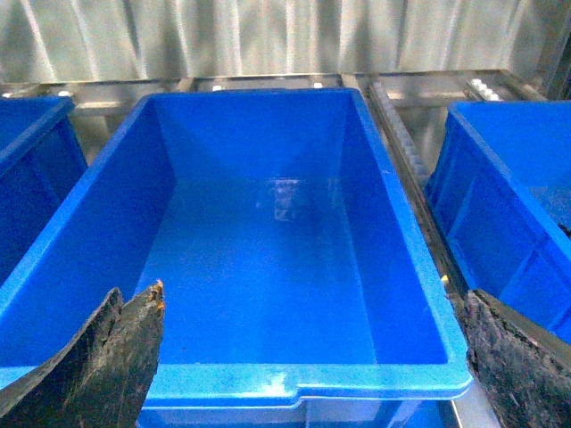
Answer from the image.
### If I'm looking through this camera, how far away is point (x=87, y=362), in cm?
7.1

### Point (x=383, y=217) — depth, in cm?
40.5

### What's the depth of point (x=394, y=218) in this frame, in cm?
36.1

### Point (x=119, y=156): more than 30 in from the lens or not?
no

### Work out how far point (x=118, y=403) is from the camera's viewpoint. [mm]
80

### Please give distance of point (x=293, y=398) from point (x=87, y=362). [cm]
16.8

